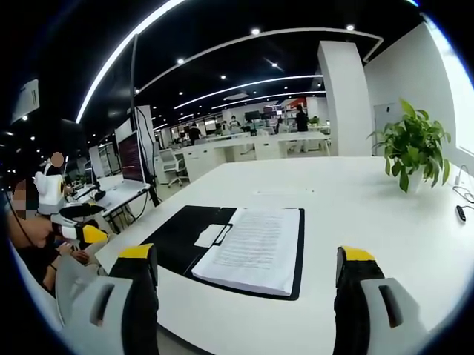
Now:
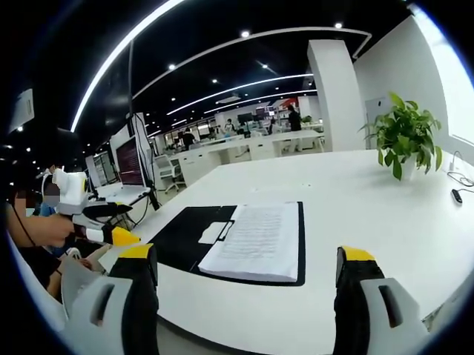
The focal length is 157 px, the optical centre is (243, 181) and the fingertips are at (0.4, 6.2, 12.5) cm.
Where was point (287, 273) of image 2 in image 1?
[281, 287]
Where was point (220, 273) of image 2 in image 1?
[214, 280]
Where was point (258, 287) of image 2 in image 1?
[252, 299]
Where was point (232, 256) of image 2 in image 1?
[227, 263]
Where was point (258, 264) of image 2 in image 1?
[253, 275]
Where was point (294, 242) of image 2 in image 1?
[291, 253]
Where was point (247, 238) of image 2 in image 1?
[244, 245]
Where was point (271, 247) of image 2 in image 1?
[267, 257]
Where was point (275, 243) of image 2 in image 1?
[272, 253]
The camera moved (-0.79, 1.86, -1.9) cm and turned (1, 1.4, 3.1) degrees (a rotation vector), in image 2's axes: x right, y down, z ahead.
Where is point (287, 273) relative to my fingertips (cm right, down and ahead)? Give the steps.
Match in image 1: (281, 287)
Lens distortion: too large to triangulate
Depth by eye ~ 24.8 cm
Right of the camera ~ 8.1 cm
Down from the camera ~ 17.2 cm
From the fingertips = (right, down, depth) - fingertips = (8.1, 17.2, 24.8) - (0.4, 6.2, 12.5) = (7.7, 11.0, 12.3) cm
Would closing now pinch that exact spot? no
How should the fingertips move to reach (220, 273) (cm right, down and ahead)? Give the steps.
Match in image 1: (214, 280)
Lens distortion: too large to triangulate
Depth by eye ~ 28.9 cm
Right of the camera ~ -4.9 cm
Down from the camera ~ 19.5 cm
From the fingertips = (right, down, depth) - fingertips = (-4.9, 19.5, 28.9) - (0.4, 6.2, 12.5) = (-5.3, 13.3, 16.4) cm
Would closing now pinch that exact spot? no
